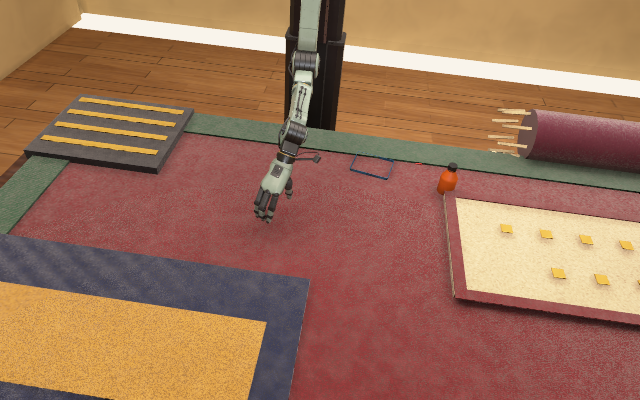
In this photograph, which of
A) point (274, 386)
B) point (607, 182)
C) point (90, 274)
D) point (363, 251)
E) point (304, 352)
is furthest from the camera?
point (607, 182)

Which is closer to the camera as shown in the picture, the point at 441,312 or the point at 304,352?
the point at 304,352

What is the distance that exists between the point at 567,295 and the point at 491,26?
354.4 centimetres

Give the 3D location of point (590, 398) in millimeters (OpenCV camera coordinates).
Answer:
(725, 532, 1270)

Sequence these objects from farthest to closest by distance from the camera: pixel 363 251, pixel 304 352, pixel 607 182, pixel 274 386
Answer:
pixel 607 182 → pixel 363 251 → pixel 304 352 → pixel 274 386

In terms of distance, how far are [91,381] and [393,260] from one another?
94.3 centimetres

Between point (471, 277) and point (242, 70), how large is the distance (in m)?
3.182

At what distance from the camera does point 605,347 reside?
1.391 metres

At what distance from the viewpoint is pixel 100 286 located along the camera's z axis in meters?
1.409

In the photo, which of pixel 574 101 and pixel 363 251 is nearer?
pixel 363 251

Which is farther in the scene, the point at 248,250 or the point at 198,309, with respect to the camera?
the point at 248,250

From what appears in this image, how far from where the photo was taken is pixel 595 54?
4.427 meters

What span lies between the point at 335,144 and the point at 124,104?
37.40 inches

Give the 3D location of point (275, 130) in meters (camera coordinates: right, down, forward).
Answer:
(-0.195, -0.305, 2.079)

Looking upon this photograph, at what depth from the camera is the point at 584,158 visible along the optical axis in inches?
78.09

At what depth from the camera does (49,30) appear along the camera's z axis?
13.905ft

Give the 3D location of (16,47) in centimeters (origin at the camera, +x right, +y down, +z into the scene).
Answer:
(-247.5, -124.4, 386.5)

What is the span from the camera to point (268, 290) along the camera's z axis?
1.441m

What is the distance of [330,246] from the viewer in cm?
161.0

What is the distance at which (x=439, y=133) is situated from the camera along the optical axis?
3626 millimetres

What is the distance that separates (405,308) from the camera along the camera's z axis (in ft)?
4.737

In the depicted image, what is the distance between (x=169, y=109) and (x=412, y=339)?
1424 mm

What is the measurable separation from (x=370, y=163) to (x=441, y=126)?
193.1cm
